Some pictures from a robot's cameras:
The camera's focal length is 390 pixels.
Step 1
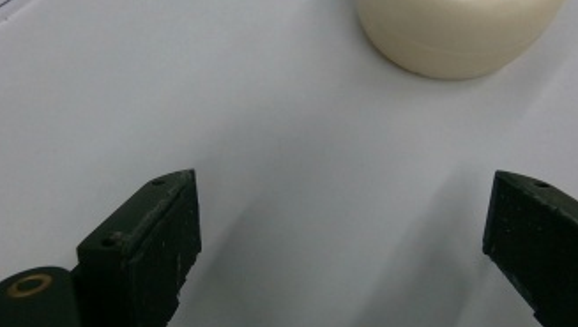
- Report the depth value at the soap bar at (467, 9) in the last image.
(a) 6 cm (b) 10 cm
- b
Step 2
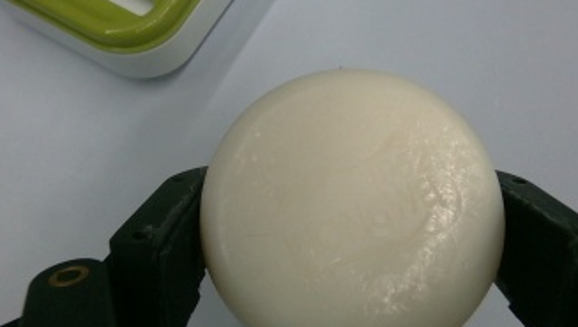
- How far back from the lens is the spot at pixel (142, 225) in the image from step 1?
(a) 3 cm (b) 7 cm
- b
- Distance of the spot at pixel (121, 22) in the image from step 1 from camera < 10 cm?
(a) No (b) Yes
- a
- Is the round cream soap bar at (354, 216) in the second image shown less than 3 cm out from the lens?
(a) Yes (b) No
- b
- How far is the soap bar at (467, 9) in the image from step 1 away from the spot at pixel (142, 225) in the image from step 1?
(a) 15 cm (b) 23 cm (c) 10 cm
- c
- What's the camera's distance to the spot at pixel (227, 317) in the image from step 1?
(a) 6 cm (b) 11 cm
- b
